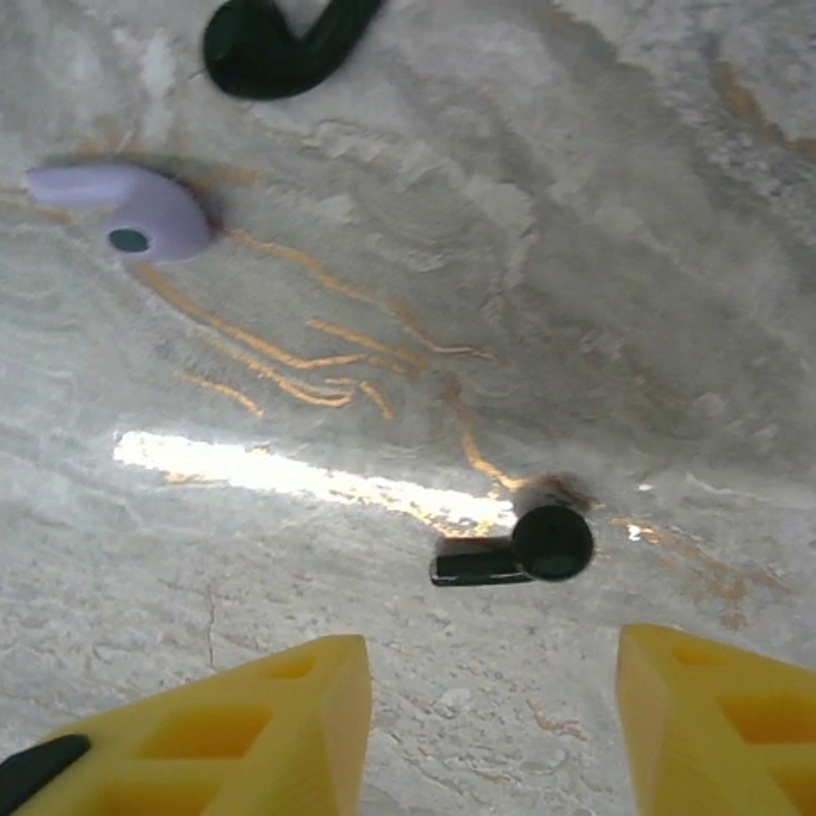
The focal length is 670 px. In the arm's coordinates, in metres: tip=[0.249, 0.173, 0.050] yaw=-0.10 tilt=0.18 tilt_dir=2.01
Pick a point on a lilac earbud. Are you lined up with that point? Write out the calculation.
Lilac earbud: pixel (155, 225)
Where the gripper would land: (506, 546)
Offset right in the picture ≈ -0.053 m
Offset up in the picture ≈ 0.060 m
Picture right, in the arm's axes = (cos(yaw), sin(yaw)) = (cos(-0.10), sin(-0.10)) = (0.995, -0.100)
Picture up, in the arm's axes = (-sin(yaw), cos(yaw)) = (0.100, 0.995)
Move = offset right × picture right + offset up × picture up = -0.053 × (0.995, -0.100) + 0.060 × (0.100, 0.995) = (-0.047, 0.065) m
New position = tip + move = (0.249, 0.173) + (-0.047, 0.065) = (0.202, 0.238) m
Distance to move = √((-0.047)² + 0.065²) = 0.080 m
Lined up (within 0.02 m)? 0.080 ≥ 0.02, so no
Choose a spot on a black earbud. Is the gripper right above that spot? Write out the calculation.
Black earbud: pixel (254, 58)
Where the gripper would land: (506, 546)
Offset right in the picture ≈ -0.035 m
Offset up in the picture ≈ 0.083 m
Picture right, in the arm's axes = (cos(yaw), sin(yaw)) = (cos(-0.10), sin(-0.10)) = (0.995, -0.100)
Picture up, in the arm's axes = (-sin(yaw), cos(yaw)) = (0.100, 0.995)
Move = offset right × picture right + offset up × picture up = -0.035 × (0.995, -0.100) + 0.083 × (0.100, 0.995) = (-0.027, 0.086) m
New position = tip + move = (0.249, 0.173) + (-0.027, 0.086) = (0.222, 0.259) m
Distance to move = √((-0.027)² + 0.086²) = 0.090 m
Lined up (within 0.02 m)? 0.090 ≥ 0.02, so no
